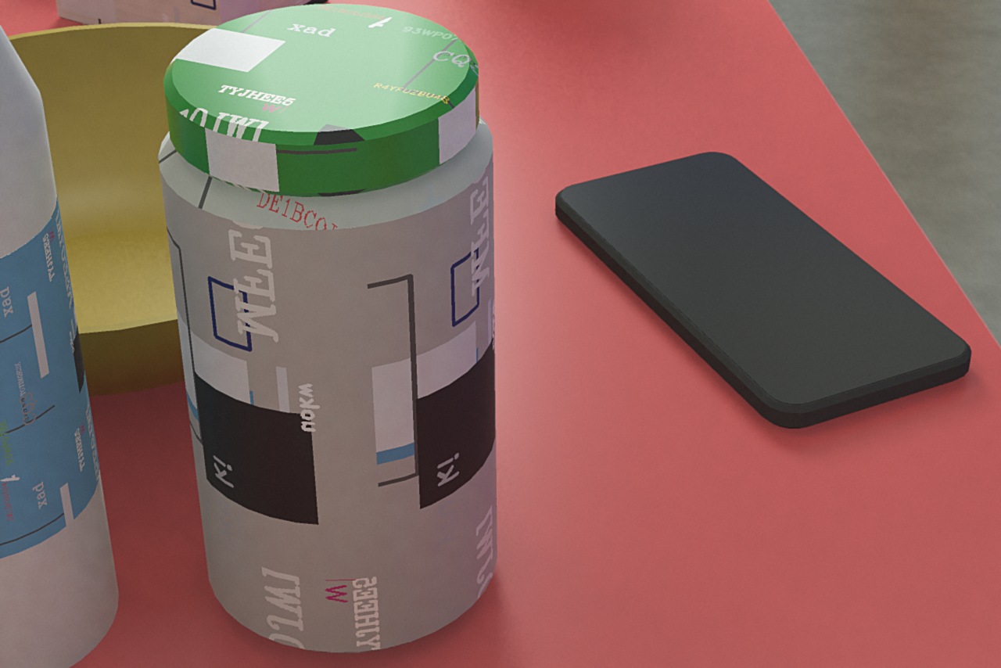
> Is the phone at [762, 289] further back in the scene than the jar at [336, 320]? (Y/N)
Y
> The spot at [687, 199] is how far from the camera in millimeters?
roughly 632 millimeters
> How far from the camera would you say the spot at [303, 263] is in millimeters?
roughly 393 millimeters
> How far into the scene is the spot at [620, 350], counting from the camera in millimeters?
roughly 571 millimeters
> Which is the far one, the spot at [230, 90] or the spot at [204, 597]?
the spot at [204, 597]
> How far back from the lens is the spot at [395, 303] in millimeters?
roughly 403 millimeters
